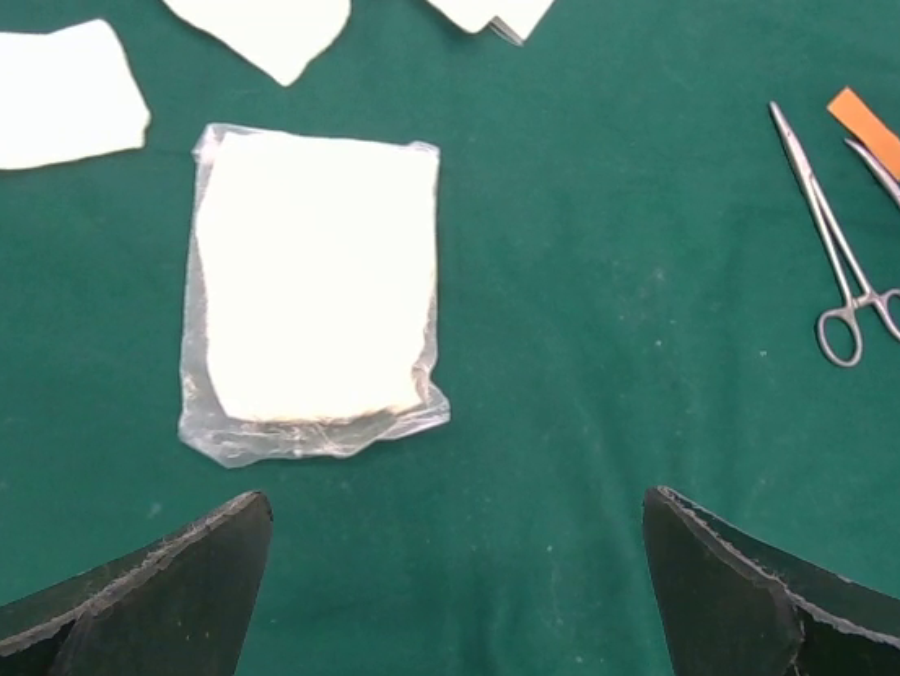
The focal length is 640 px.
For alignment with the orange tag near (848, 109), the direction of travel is right.
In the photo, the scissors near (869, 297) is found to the right of the gripper.
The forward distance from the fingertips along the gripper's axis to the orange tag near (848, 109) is 26.0 centimeters.
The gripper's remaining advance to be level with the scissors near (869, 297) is 16.5 centimeters.
